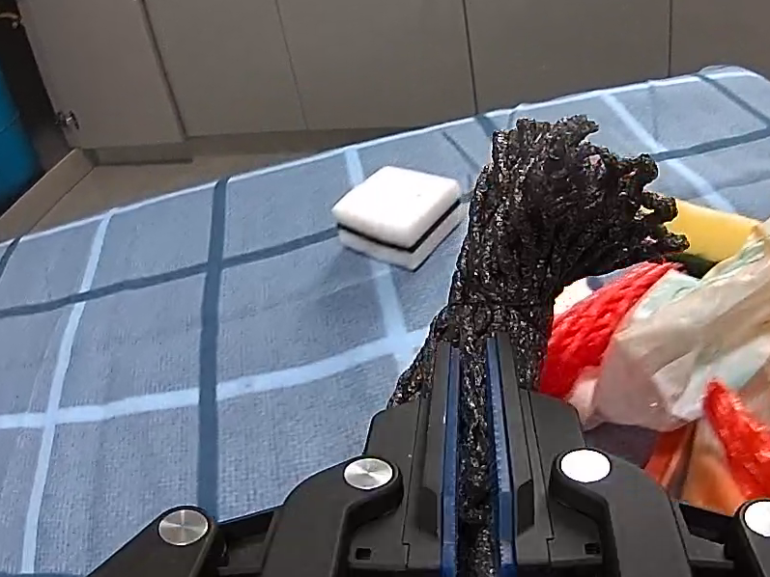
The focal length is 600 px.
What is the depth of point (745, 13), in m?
1.083
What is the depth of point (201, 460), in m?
0.240
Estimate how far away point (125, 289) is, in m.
0.347
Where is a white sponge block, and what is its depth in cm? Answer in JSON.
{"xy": [398, 215], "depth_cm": 32.4}
